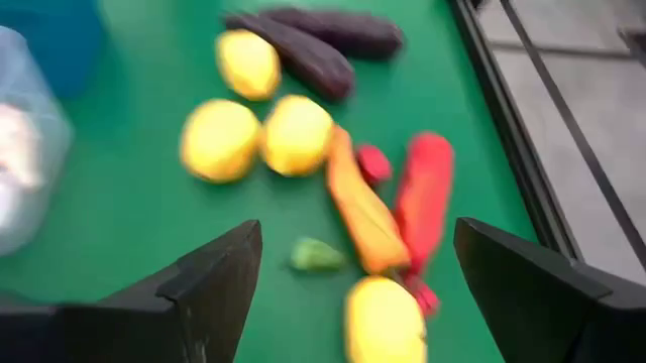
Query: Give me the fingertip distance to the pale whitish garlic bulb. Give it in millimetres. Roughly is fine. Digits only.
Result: 269
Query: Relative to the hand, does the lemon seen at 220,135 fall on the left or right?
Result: left
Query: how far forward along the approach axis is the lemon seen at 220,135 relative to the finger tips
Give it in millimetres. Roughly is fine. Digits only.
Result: 143
